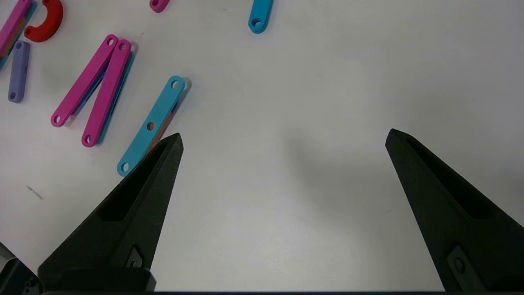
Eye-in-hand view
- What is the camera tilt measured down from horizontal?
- 71 degrees.
